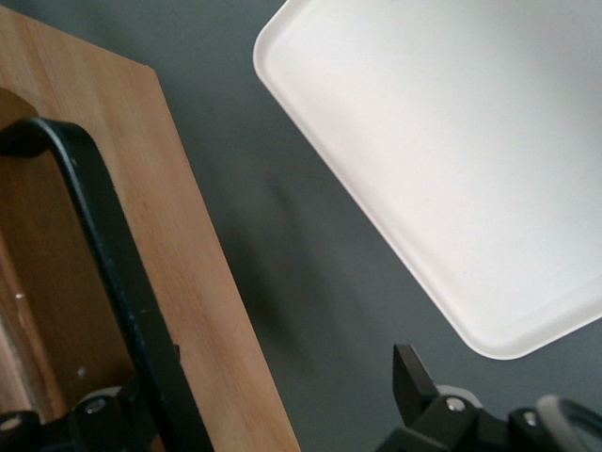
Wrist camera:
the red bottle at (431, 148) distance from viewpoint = not in the image
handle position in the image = (113, 273)
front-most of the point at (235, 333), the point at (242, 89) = the point at (235, 333)
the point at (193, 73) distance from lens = 399mm
